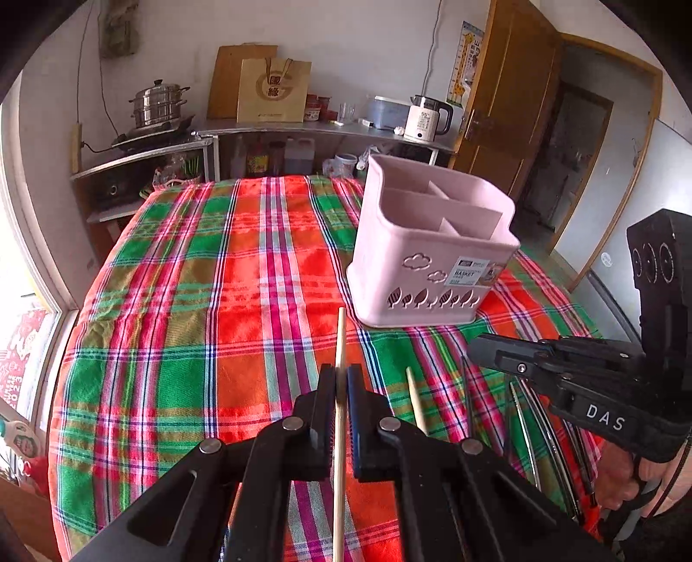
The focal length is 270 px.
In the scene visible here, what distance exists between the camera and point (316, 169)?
1.38 meters

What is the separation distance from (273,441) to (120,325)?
24.2cm

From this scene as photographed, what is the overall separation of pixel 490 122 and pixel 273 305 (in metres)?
1.51

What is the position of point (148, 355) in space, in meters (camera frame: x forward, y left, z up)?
(0.190, 0.175, -0.048)

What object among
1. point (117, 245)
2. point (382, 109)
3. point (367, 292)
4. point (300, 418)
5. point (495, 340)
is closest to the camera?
point (300, 418)

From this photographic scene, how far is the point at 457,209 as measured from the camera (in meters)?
0.23

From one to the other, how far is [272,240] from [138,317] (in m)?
0.19

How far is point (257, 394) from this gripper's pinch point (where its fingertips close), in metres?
0.10

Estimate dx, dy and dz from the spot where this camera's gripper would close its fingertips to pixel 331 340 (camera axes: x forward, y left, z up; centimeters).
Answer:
(10.8, 1.0, 0.1)

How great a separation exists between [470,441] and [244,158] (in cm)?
147.5

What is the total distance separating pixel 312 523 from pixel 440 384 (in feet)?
0.53

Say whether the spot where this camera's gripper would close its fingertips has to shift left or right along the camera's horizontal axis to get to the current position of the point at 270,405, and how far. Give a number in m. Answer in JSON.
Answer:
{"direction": "left", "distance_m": 0.054}

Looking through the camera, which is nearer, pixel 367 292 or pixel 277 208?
pixel 367 292

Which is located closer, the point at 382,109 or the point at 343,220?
the point at 343,220

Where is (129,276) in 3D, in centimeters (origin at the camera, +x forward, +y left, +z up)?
(24.4, 25.7, 3.1)

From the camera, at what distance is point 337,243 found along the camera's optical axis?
34.5 cm

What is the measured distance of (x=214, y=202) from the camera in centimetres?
39.0

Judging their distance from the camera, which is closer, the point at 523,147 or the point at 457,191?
the point at 457,191

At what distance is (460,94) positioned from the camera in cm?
122.6

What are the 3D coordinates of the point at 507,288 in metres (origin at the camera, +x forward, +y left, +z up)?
(0.347, -0.249, 0.021)

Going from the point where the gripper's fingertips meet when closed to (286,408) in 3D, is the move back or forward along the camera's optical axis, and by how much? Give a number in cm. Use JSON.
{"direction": "forward", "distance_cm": 5.7}

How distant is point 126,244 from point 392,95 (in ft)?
5.24

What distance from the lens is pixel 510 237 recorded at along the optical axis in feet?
0.75

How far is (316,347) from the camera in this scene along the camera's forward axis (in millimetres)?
232

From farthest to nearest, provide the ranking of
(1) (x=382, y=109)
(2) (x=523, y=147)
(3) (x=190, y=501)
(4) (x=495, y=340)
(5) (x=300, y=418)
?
(2) (x=523, y=147) → (1) (x=382, y=109) → (4) (x=495, y=340) → (5) (x=300, y=418) → (3) (x=190, y=501)

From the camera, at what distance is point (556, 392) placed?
0.09m

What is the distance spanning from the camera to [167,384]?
177 mm
